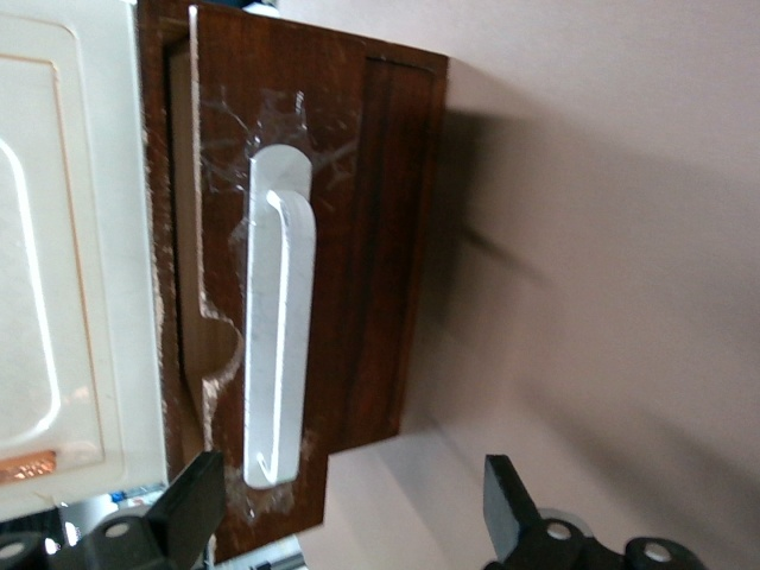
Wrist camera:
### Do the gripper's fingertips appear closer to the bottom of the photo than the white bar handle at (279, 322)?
Yes.

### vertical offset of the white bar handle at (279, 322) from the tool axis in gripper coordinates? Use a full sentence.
The gripper's vertical error to the white bar handle at (279, 322), expressed in its own frame, is 0.026 metres up.

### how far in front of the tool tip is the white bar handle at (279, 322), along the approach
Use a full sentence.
Ignoring sideways offset, the white bar handle at (279, 322) is ahead of the fingertips along the gripper's axis by 0.071 metres.

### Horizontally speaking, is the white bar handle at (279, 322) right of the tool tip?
No.

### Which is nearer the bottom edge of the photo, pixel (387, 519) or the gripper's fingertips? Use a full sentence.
Pixel (387, 519) is closer to the bottom edge than the gripper's fingertips.

